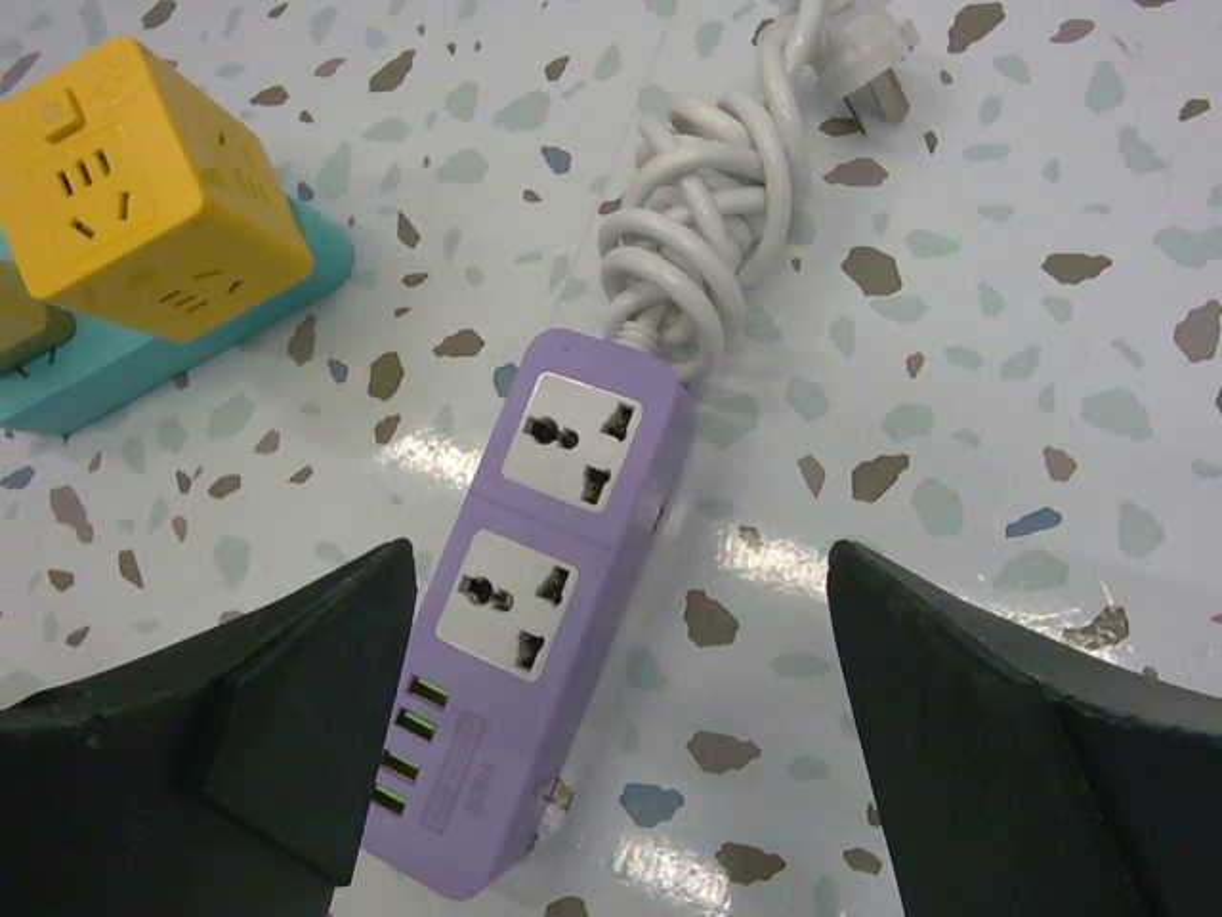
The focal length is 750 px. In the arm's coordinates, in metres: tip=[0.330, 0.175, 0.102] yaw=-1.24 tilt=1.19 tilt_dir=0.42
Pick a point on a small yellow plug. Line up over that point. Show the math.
Small yellow plug: at (35, 325)
Spot straight below the gripper: (685, 613)
Offset right in the picture: about -0.216 m
Offset up in the picture: about 0.097 m
Picture right, in the arm's axes = (cos(yaw), sin(yaw)) = (cos(-1.24), sin(-1.24)) = (0.325, -0.946)
Picture up, in the arm's axes = (-sin(yaw), cos(yaw)) = (0.946, 0.325)
Move = offset right * picture right + offset up * picture up = -0.216 * (0.325, -0.946) + 0.097 * (0.946, 0.325) = (0.022, 0.236) m
Target = tip + move = (0.330, 0.175) + (0.022, 0.236) = (0.352, 0.411) m
Distance to move = sqrt(0.022^2 + 0.236^2) = 0.237 m
Lined up already (within 0.02 m)? 0.237 >= 0.02, so no
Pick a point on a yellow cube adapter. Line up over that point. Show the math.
Yellow cube adapter: at (146, 218)
Spot straight below the gripper: (685, 613)
Offset right in the picture: about -0.134 m
Offset up in the picture: about 0.100 m
Picture right, in the arm's axes = (cos(yaw), sin(yaw)) = (cos(-1.24), sin(-1.24)) = (0.325, -0.946)
Picture up, in the arm's axes = (-sin(yaw), cos(yaw)) = (0.946, 0.325)
Move = offset right * picture right + offset up * picture up = -0.134 * (0.325, -0.946) + 0.100 * (0.946, 0.325) = (0.051, 0.159) m
Target = tip + move = (0.330, 0.175) + (0.051, 0.159) = (0.381, 0.334) m
Distance to move = sqrt(0.051^2 + 0.159^2) = 0.167 m
Lined up already (within 0.02 m)? 0.167 >= 0.02, so no
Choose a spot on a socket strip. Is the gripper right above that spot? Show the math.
Socket strip: at (482, 730)
Spot straight below the gripper: (685, 613)
Offset right in the picture: about -0.052 m
Offset up in the picture: about -0.034 m
Picture right, in the arm's axes = (cos(yaw), sin(yaw)) = (cos(-1.24), sin(-1.24)) = (0.325, -0.946)
Picture up, in the arm's axes = (-sin(yaw), cos(yaw)) = (0.946, 0.325)
Move = offset right * picture right + offset up * picture up = -0.052 * (0.325, -0.946) + (-0.034) * (0.946, 0.325) = (-0.049, 0.038) m
Target = tip + move = (0.330, 0.175) + (-0.049, 0.038) = (0.281, 0.213) m
Distance to move = sqrt((-0.049)^2 + 0.038^2) = 0.062 m
Lined up (within 0.02 m)? 0.062 >= 0.02, so no
